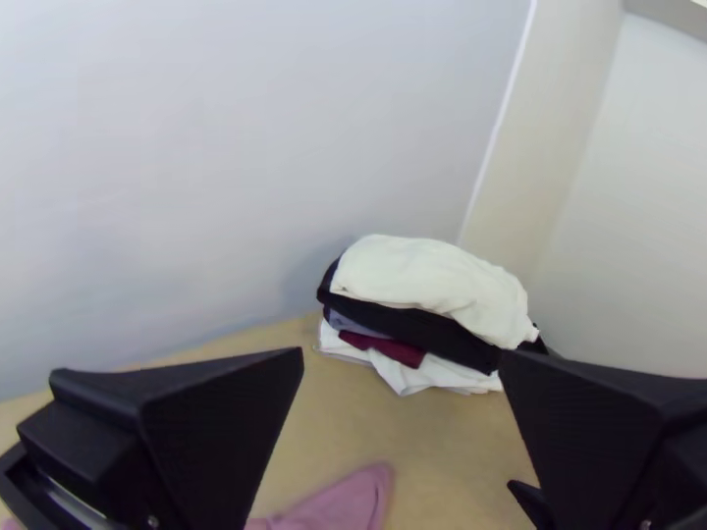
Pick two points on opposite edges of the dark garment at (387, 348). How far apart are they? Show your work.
True size ≈ 13.9 cm
Edge pixels: (339, 332), (421, 360)
Apparent size = √((421 − 339)² + (360 − 332)²) = 87 px
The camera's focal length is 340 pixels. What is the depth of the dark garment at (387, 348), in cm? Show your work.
Depth = focal length × true size ÷ apparent size = 340 × 13.9 ÷ 87 = 54.3 cm
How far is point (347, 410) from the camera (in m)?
0.471
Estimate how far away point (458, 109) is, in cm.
73.0
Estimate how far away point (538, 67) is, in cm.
83.0
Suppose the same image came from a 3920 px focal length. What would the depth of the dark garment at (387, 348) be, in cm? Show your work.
Depth = focal length × true size ÷ apparent size = 3920 × 13.9 ÷ 87 = 626.3 cm
